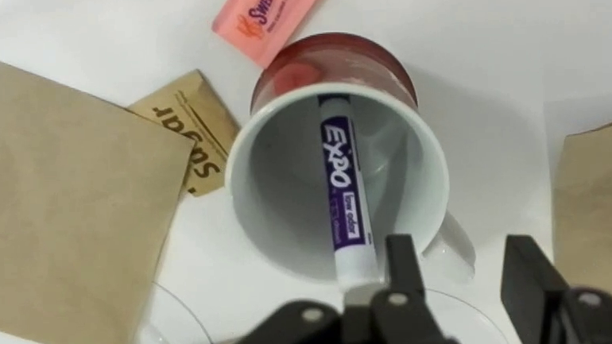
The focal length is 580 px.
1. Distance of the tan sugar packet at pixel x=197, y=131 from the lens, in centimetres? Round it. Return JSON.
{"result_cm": 32}
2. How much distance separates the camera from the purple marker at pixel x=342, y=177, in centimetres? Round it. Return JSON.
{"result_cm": 26}
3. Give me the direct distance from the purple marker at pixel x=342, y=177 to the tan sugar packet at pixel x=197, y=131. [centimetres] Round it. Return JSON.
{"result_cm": 10}
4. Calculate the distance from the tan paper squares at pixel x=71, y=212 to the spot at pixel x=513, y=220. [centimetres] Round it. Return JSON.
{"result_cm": 26}
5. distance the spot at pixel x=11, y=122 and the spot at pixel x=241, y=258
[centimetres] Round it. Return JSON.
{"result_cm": 14}
